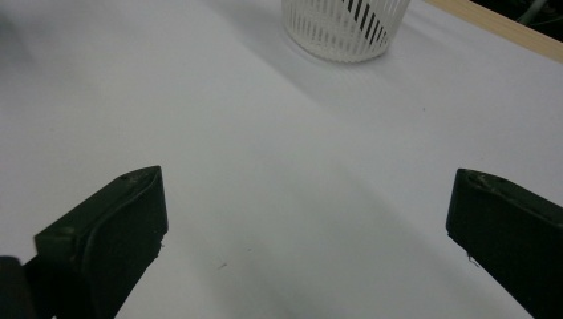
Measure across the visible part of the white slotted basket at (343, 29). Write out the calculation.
Actual size ≈ 10.7 cm
Edges: (288, 31), (396, 31)
Size in pixels = 396 − 288 = 108 px
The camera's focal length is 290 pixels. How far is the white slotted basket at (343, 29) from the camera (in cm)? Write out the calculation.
Distance = focal length × actual size ÷ size in pixels = 290 × 10.7 ÷ 108 = 28.7 cm
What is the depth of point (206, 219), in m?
0.201
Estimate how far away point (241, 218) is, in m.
0.202
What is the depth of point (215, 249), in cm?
19.0
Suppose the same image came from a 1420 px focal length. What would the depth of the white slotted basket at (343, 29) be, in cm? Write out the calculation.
Distance = focal length × actual size ÷ size in pixels = 1420 × 10.7 ÷ 108 = 140.7 cm
